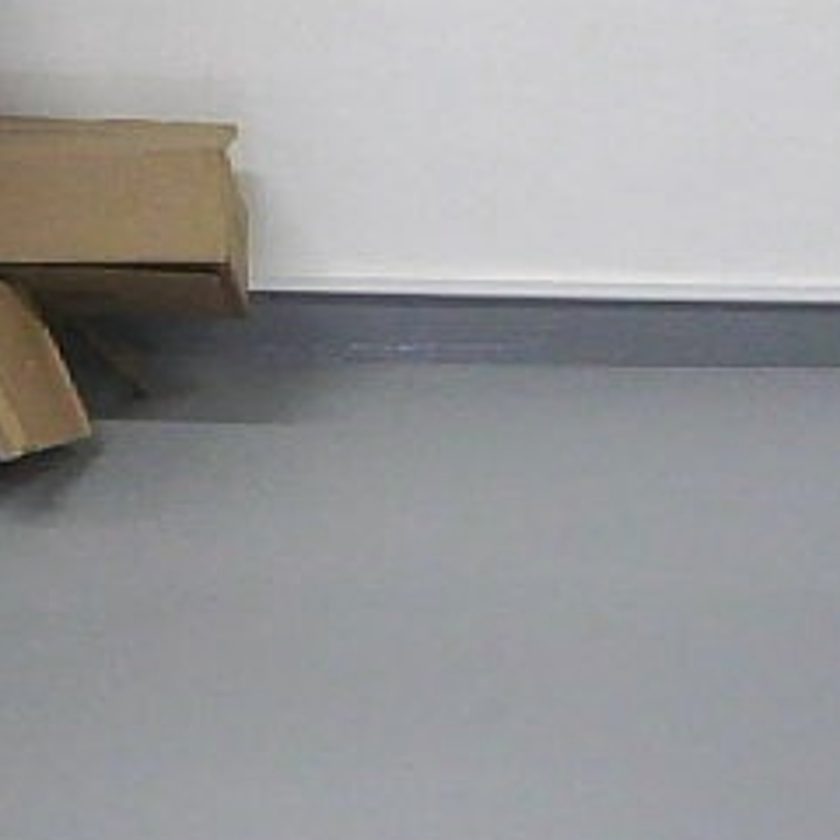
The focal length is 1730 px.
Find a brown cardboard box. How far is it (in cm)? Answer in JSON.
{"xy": [103, 215], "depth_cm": 224.3}
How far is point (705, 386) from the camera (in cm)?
260.0
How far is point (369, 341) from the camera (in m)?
2.648
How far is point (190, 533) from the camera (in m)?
2.164
